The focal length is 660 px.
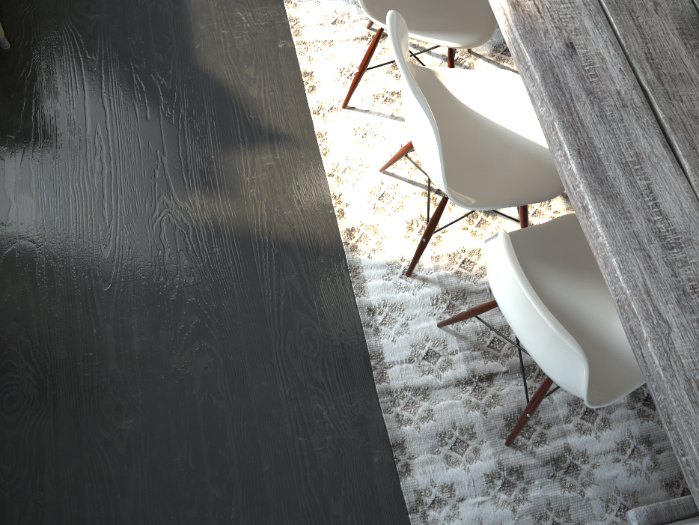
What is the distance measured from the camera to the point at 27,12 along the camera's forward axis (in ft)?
7.92

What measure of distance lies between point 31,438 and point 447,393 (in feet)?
3.74

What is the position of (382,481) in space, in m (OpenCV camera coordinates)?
(0.09, 0.59, 1.79)

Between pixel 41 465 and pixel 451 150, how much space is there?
1.37 meters

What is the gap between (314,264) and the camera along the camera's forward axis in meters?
2.06

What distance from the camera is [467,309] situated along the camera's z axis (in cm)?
184

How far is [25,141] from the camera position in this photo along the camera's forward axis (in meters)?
2.18

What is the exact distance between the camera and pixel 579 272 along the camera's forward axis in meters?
1.65

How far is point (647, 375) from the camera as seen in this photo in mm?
1185

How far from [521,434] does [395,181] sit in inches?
35.0

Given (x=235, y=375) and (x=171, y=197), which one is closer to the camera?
(x=235, y=375)

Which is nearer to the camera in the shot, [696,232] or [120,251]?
[696,232]

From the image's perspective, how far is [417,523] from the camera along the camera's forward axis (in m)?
1.74

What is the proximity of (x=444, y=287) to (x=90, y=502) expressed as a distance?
115 cm

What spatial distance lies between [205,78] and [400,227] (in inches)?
34.8

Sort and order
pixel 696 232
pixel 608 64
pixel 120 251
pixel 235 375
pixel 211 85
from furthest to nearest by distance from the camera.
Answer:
pixel 211 85
pixel 120 251
pixel 235 375
pixel 608 64
pixel 696 232

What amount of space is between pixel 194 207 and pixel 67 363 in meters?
0.60

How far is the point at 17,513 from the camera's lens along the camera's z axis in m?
1.70

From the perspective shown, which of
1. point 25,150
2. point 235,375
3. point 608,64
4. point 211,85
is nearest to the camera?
point 608,64

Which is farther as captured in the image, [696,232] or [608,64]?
[608,64]

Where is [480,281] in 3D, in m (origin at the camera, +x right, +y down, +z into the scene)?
(0.41, 0.06, 2.06)

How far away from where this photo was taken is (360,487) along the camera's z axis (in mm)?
1781

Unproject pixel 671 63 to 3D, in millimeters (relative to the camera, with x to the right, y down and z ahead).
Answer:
(713, -441, 1459)
